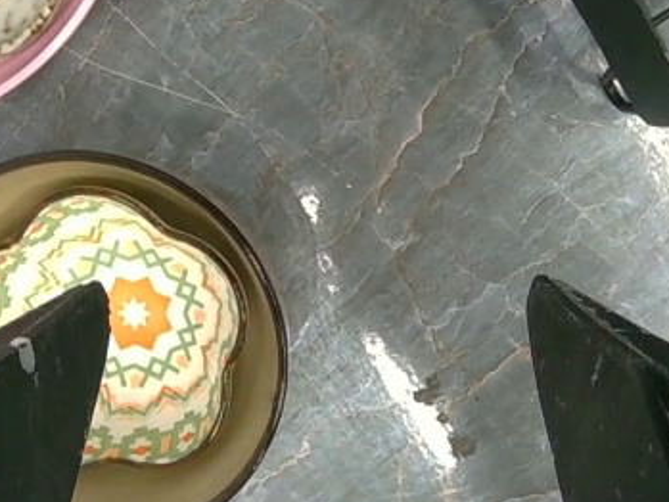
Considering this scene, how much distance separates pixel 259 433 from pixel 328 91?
0.126 m

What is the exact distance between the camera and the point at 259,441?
23.8cm

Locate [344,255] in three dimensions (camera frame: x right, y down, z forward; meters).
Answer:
(0.004, 0.002, 0.291)

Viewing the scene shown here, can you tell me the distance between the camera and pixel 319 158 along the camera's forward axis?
0.933 feet

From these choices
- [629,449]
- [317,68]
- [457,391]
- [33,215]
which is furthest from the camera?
[457,391]

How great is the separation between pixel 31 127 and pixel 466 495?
22.6 cm

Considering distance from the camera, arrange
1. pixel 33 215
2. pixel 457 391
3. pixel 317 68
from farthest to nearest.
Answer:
pixel 457 391 → pixel 317 68 → pixel 33 215

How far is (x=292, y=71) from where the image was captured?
0.914 ft

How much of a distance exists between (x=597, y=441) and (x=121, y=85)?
0.746 ft

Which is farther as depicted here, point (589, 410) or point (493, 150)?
point (493, 150)

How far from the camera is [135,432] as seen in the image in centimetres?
27.0

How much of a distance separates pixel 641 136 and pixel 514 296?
75 millimetres

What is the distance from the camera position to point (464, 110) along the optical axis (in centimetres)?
27.8

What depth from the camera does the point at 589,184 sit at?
0.281 metres

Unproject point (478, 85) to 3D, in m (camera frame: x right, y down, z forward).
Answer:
(0.053, -0.062, 0.276)

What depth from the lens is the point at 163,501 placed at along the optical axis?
0.250m

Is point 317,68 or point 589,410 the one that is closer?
point 589,410

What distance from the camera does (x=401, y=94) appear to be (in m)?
0.278

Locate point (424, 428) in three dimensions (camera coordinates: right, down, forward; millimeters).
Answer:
(36, 70, 303)

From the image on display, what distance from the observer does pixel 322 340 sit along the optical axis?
298 millimetres

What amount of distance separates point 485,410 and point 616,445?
199mm

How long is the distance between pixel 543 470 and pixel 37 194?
0.217 metres

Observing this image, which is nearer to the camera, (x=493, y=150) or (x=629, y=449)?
(x=629, y=449)
